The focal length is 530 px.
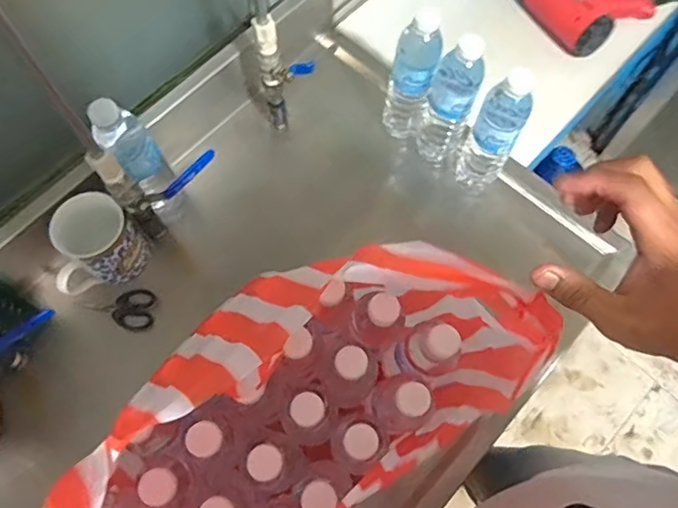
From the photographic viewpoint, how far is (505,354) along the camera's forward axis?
1.787 feet

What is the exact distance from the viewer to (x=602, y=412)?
4.831 ft

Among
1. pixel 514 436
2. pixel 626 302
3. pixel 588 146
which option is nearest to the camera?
pixel 626 302

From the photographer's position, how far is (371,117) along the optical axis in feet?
3.009

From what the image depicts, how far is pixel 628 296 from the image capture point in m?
0.342

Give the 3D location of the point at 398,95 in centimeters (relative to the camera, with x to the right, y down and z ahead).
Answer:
(8.2, -21.5, 74.4)

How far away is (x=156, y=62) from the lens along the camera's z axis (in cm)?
78.0

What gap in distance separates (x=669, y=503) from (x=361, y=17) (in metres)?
1.253

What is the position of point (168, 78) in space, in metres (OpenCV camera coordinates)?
(-0.247, -0.254, 0.796)

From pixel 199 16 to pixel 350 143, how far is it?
31.1cm

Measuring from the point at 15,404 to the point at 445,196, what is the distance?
0.652m

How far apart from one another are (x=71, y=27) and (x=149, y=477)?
1.904 feet

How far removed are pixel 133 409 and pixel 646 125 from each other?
2.092 meters

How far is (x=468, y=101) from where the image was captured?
0.690 m

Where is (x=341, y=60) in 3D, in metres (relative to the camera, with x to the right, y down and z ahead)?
(0.006, -0.307, 0.872)

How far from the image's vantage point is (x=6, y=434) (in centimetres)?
67.3

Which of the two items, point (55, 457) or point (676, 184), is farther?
point (676, 184)

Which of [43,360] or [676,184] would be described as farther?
[676,184]

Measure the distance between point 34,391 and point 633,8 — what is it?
3.684 feet

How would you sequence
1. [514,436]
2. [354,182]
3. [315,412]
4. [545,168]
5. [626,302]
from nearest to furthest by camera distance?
[626,302] < [315,412] < [354,182] < [545,168] < [514,436]

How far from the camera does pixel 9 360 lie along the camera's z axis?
683 millimetres

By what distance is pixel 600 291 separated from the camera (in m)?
0.347

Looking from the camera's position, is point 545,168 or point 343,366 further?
point 545,168
